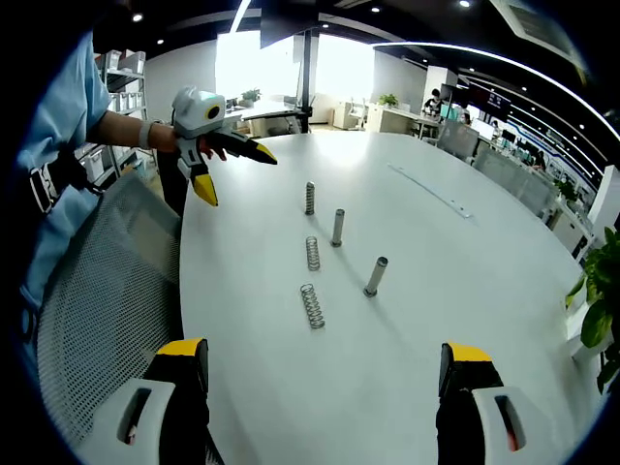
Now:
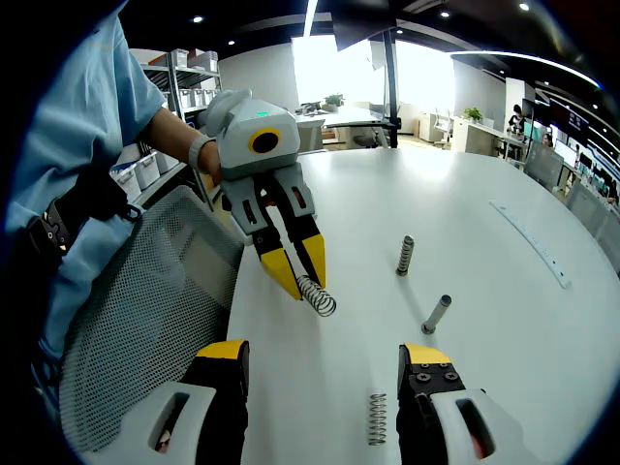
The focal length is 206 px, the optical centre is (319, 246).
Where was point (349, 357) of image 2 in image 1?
[278, 274]
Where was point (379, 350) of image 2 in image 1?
[300, 265]
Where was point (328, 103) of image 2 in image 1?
[245, 98]
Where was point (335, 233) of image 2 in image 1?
[255, 198]
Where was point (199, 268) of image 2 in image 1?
[147, 238]
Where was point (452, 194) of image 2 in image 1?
[354, 162]
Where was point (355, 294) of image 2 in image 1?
[275, 233]
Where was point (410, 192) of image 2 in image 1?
[316, 164]
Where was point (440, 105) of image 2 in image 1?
[356, 93]
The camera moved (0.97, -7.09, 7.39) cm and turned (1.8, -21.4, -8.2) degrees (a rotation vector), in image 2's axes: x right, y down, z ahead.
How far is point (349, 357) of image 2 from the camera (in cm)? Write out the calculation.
In image 1: (278, 274)
Lens distortion: too large to triangulate
Depth ~ 18.8 cm
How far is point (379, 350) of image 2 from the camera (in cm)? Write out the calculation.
In image 1: (300, 265)
Lens distortion: too large to triangulate
Depth ~ 19.0 cm
